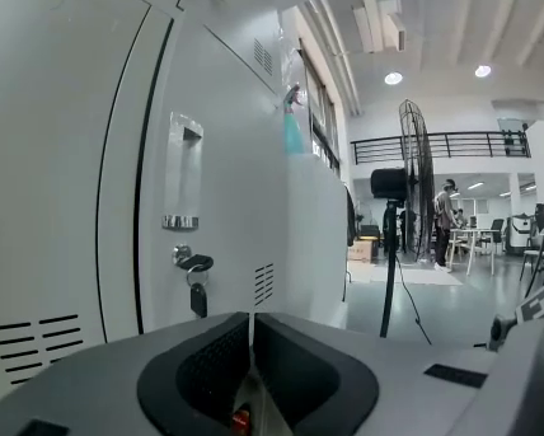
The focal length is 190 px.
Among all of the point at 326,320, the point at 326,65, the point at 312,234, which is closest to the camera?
the point at 312,234

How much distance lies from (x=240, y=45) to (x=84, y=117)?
0.30m

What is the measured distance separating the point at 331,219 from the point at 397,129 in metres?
5.95

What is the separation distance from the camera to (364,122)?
528.9 centimetres

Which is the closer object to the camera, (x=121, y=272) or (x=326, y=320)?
(x=121, y=272)

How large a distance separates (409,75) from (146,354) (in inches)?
258.33

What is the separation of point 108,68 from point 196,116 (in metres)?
0.10

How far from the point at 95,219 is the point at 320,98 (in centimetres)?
525.4

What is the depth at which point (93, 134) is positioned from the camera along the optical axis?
0.10m

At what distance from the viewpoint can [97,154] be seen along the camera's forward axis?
0.11 metres

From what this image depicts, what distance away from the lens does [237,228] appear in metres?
0.24

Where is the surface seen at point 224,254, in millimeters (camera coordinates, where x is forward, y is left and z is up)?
(219, 56, -44)

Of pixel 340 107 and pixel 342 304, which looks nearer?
pixel 342 304

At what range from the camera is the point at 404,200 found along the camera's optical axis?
0.90 meters

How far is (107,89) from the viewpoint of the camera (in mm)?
107

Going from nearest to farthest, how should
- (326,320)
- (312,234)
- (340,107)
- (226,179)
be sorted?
(226,179)
(312,234)
(326,320)
(340,107)

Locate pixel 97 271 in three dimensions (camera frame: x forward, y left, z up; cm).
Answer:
(10.9, 13.2, -4.2)

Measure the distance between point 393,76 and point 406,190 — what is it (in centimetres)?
558.7

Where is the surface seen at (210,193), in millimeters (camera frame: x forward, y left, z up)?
(199, 66, 26)

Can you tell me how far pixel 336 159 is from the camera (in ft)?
15.76

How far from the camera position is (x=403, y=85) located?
4.16 metres

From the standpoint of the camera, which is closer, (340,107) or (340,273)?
(340,273)

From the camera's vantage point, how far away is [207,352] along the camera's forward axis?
0.222ft
